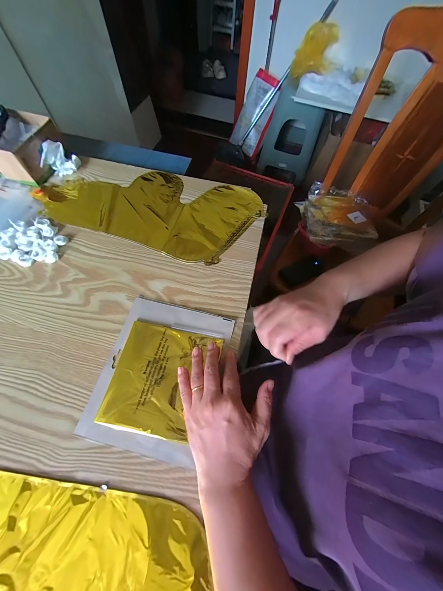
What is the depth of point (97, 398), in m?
0.292
